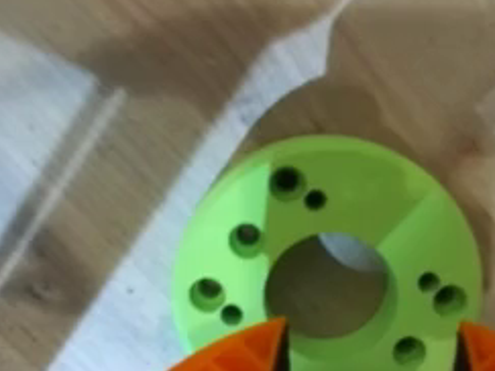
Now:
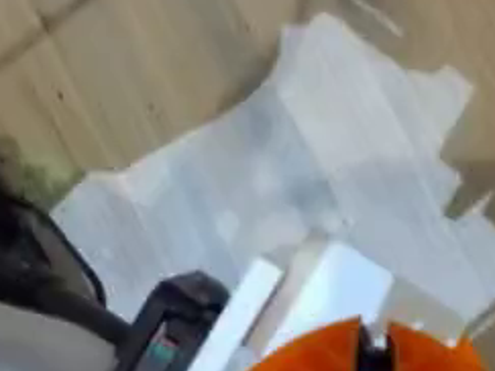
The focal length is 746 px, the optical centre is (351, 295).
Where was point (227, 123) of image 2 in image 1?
out of view
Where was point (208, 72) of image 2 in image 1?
out of view
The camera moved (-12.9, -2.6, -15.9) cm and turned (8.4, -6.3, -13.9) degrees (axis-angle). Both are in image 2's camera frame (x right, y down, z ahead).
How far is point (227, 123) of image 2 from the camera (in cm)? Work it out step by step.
Same point in image 1: out of view, so can't triangulate
Depth ≈ 38.1 cm
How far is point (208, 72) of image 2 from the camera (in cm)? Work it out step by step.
Same point in image 1: out of view, so can't triangulate
Depth ≈ 37.8 cm
